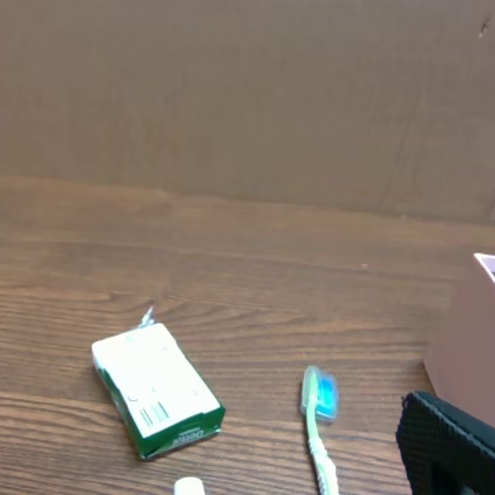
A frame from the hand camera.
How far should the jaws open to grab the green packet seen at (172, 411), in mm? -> 54
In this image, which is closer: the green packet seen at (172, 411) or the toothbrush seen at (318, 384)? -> green packet
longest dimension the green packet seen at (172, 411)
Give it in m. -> 0.088
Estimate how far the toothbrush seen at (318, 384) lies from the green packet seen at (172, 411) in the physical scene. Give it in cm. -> 11.1
